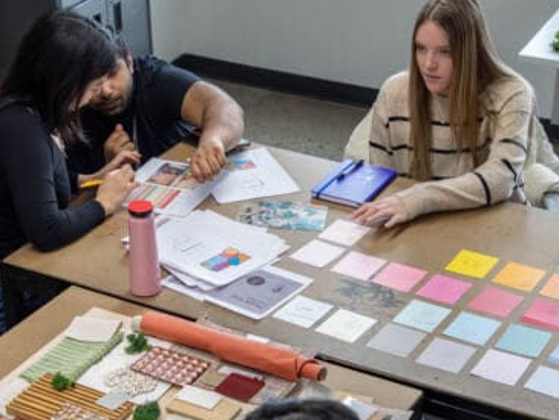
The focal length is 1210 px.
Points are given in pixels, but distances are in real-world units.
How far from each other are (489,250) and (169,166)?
0.87 meters

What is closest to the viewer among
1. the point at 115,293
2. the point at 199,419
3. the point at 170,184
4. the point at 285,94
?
the point at 199,419

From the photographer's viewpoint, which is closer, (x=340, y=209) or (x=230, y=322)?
(x=230, y=322)

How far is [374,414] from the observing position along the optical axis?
2.11m

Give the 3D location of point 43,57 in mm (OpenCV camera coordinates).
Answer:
(-540, -348, 2805)

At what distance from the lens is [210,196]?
2.98 m

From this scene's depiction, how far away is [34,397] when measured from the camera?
214cm

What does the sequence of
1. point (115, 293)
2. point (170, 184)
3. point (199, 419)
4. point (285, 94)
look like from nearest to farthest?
point (199, 419) → point (115, 293) → point (170, 184) → point (285, 94)

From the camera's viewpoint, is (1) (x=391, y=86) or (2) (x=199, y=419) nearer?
(2) (x=199, y=419)

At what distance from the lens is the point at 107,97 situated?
310cm

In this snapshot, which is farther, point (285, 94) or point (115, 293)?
point (285, 94)

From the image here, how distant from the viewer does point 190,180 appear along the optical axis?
3.02 meters

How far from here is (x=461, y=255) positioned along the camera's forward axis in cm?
271

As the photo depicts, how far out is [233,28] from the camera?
18.2 feet

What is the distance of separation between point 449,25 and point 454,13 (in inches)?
1.3

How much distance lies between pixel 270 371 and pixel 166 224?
2.28 feet

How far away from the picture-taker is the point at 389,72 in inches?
206

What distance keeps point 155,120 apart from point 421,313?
114 centimetres

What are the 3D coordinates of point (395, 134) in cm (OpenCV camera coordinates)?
(31, -20, 318)

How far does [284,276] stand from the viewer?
2.62m

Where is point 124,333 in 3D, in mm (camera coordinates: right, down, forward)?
(-303, 242, 2370)

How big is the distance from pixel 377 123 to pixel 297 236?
544 millimetres

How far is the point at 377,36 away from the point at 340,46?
0.19 metres
